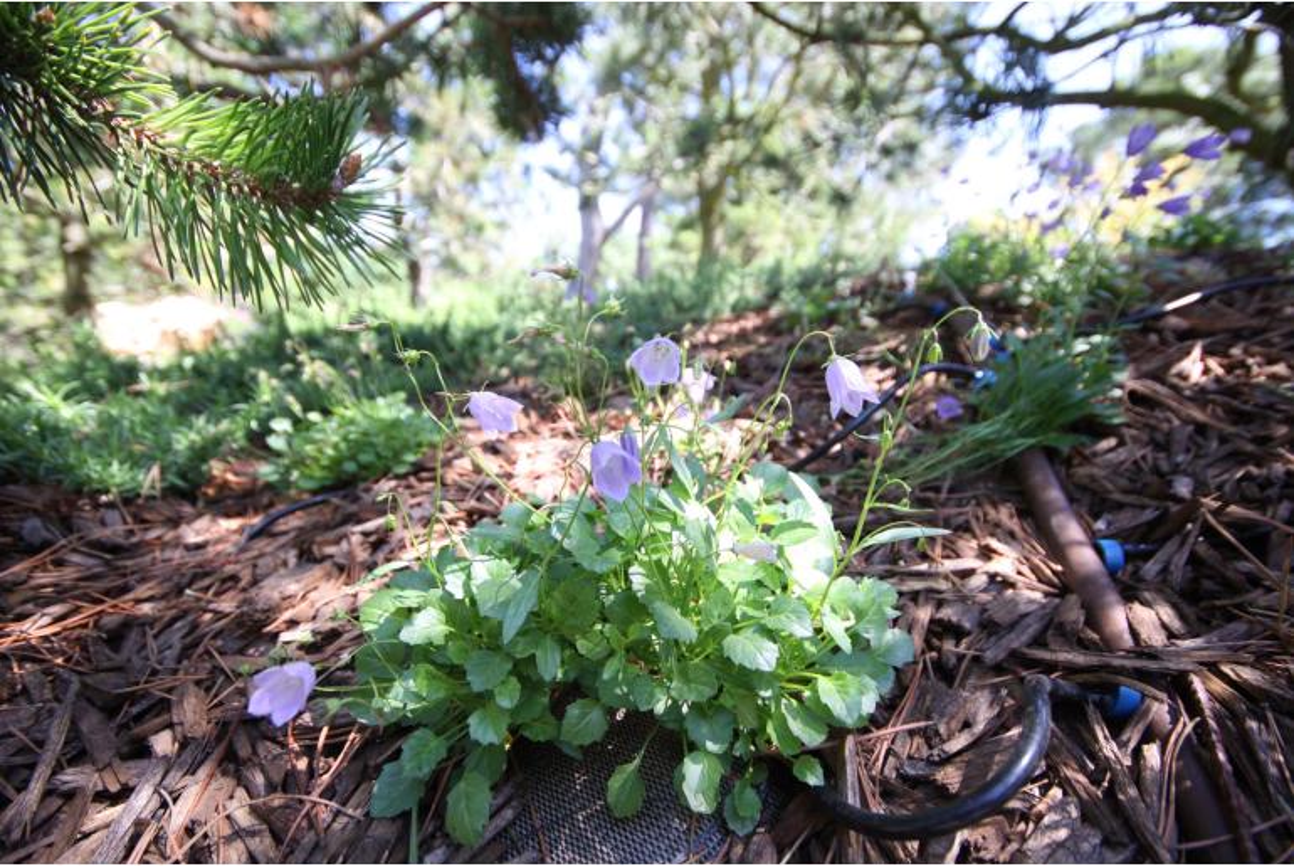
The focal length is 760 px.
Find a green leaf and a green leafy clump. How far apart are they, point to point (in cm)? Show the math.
Green leaf: pixel (899, 535), depth ≈ 36.6 cm
Green leafy clump: pixel (629, 641), depth ≈ 37.1 cm
Gap across the image ≈ 14.0 cm
Depth gap = 37.1 - 36.6 = 0.5 cm
Distance = √(gap across the image² + depth gap²) = √(14.0² + 0.5²) = 14.0 cm
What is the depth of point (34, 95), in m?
0.360
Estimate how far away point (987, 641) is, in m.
0.446
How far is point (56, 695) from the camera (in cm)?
43.8
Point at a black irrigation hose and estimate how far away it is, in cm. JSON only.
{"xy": [967, 801], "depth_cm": 32.7}
